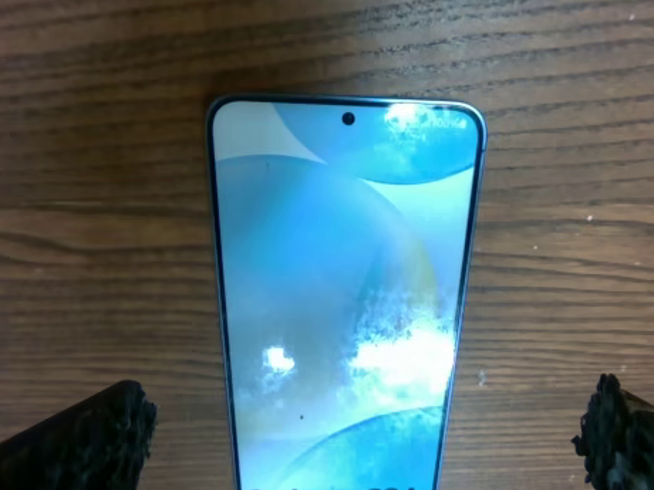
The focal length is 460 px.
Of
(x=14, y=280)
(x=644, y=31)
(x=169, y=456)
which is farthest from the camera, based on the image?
(x=169, y=456)

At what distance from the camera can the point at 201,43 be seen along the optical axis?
0.12 meters

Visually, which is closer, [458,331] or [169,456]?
[458,331]

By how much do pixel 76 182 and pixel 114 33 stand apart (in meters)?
0.04

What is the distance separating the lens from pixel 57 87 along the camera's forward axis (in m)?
0.13

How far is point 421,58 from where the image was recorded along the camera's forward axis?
125 mm

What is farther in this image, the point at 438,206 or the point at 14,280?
the point at 14,280

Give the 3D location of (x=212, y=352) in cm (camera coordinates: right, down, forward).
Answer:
(-3.8, 3.7, 16.1)

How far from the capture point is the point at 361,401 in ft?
0.51

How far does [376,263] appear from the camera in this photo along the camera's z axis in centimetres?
13.8

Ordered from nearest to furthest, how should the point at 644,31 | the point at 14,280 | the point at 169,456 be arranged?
the point at 644,31 < the point at 14,280 < the point at 169,456

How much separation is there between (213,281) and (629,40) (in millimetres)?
142

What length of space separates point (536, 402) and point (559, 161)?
0.09 metres

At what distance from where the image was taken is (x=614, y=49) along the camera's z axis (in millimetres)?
122

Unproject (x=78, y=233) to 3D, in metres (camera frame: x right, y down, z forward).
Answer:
(-0.074, -0.003, 0.146)

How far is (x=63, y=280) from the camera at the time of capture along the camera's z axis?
15.2cm

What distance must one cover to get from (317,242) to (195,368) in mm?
66

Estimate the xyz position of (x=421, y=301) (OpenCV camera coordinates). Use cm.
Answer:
(3.0, 1.8, 14.3)

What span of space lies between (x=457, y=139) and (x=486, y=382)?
0.09m

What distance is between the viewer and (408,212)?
0.435 ft

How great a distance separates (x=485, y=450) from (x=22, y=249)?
17.6 cm

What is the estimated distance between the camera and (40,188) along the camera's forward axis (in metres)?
0.14

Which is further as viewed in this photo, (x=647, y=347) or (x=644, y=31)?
(x=647, y=347)
